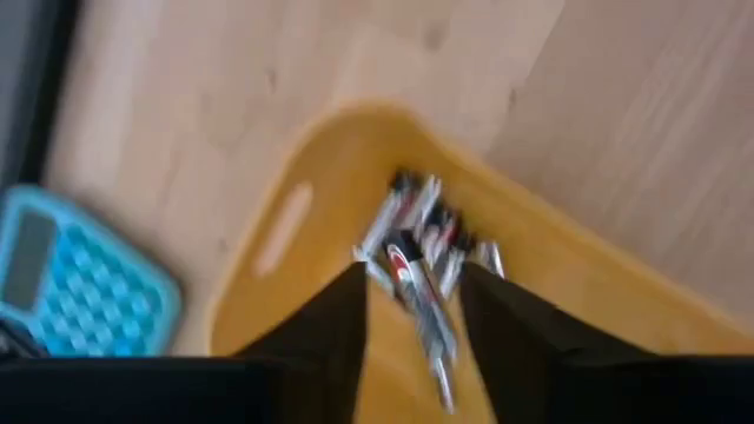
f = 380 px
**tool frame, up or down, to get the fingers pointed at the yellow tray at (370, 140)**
up

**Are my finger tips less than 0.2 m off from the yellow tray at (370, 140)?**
yep

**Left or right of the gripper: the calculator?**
left

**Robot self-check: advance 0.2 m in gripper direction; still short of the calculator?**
nope

